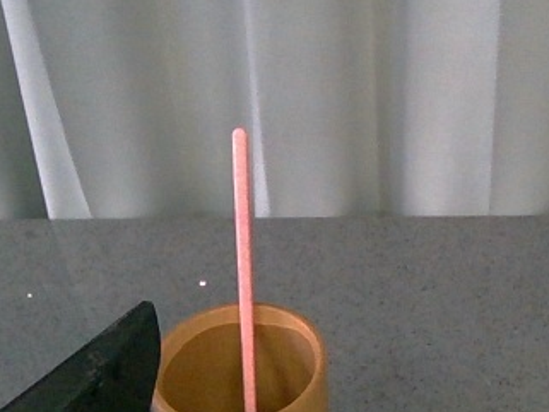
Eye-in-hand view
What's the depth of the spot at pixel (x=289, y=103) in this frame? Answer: 0.582 meters.
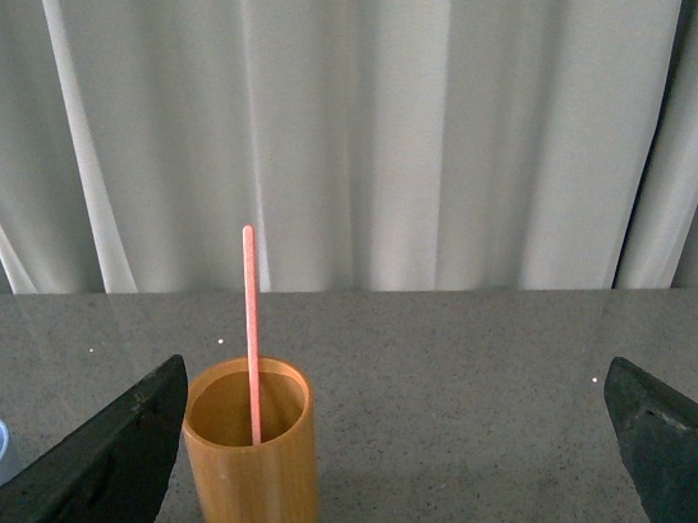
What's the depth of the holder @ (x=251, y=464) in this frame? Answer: 0.284 meters.
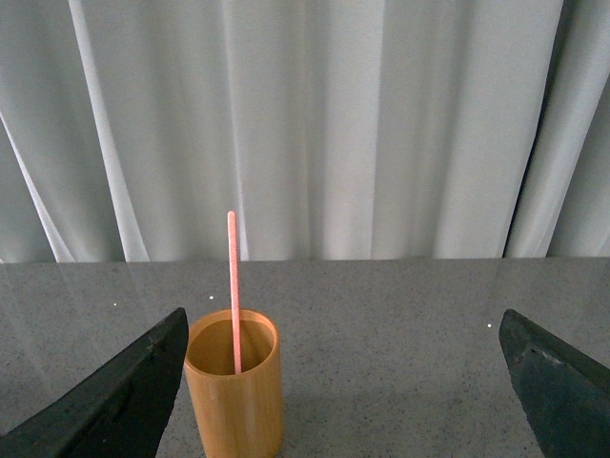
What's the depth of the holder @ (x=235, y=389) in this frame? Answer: 0.284 meters.
